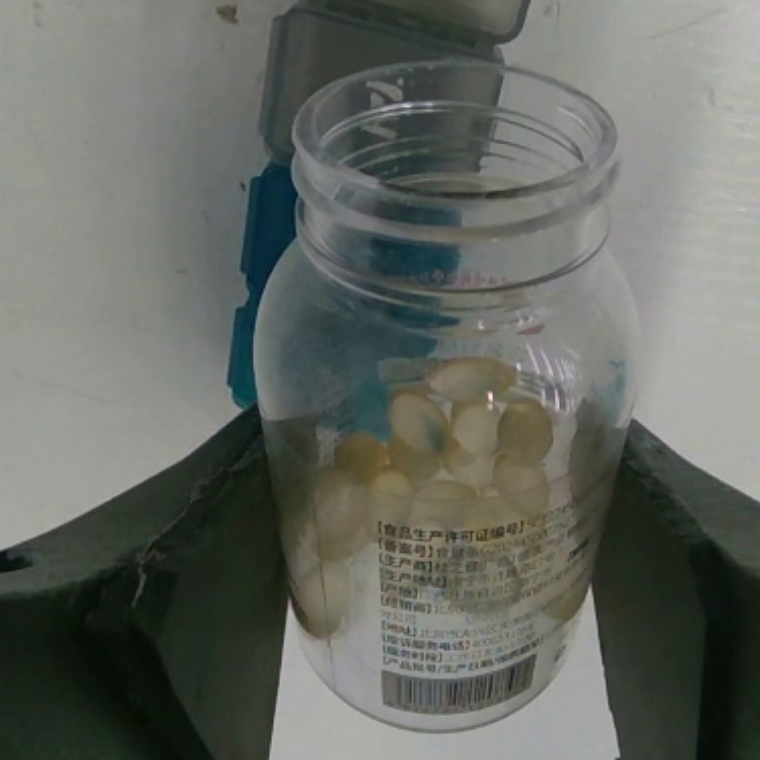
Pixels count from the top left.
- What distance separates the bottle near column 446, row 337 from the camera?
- 3.3 in.
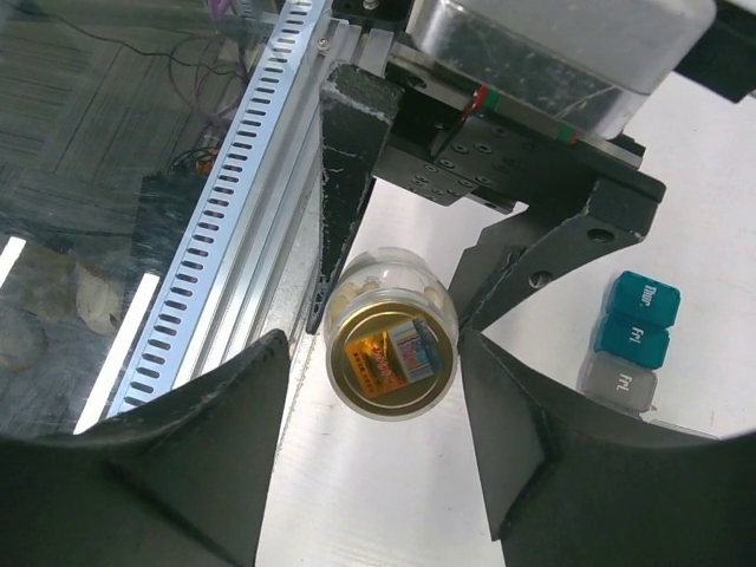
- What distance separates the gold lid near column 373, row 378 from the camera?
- 5.4 in.
